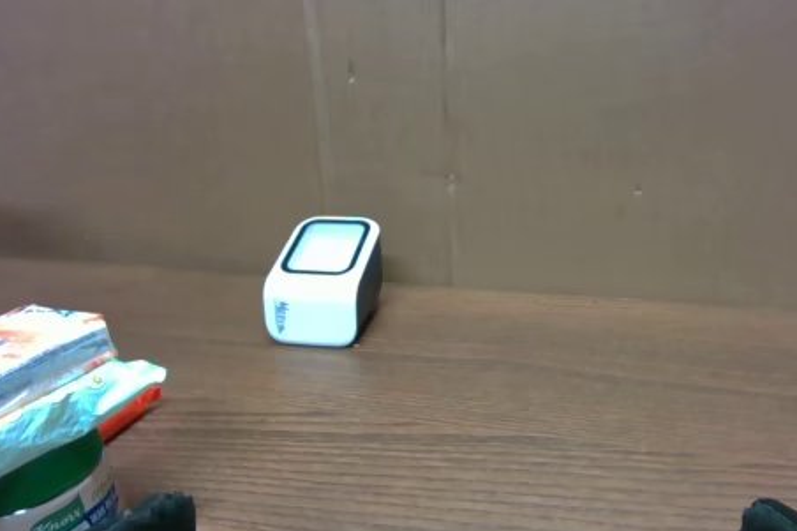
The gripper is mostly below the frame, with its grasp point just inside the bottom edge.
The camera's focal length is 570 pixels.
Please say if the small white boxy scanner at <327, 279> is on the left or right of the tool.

left

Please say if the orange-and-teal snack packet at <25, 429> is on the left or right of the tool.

left

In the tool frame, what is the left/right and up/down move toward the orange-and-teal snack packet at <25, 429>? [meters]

left: 0.200, down: 0.082

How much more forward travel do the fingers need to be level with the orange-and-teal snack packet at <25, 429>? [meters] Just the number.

0.137

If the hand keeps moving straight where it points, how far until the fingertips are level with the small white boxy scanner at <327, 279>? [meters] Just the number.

0.409

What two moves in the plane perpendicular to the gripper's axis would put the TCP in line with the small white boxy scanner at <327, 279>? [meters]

left: 0.129, down: 0.114

